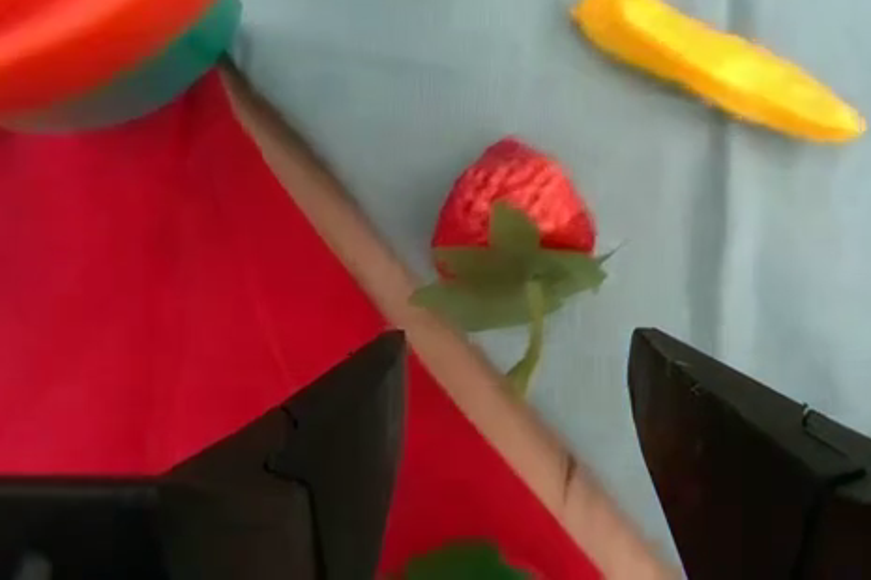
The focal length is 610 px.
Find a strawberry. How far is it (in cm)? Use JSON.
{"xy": [514, 231], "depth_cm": 10.8}
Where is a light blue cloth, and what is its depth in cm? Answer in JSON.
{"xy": [836, 262], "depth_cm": 13.9}
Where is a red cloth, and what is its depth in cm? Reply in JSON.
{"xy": [102, 298], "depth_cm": 12.7}
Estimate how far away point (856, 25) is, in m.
0.15
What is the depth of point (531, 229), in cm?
10.8
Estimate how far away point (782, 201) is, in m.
0.14
